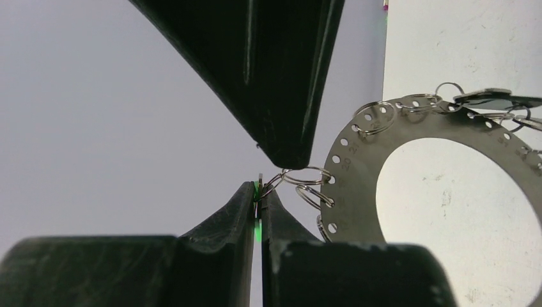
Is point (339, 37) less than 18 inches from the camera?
nope

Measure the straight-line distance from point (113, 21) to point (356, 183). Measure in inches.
approx. 24.4 inches

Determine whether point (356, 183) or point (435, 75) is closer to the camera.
point (356, 183)

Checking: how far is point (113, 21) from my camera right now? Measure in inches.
approx. 21.7 inches

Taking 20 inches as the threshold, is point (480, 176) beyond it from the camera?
nope

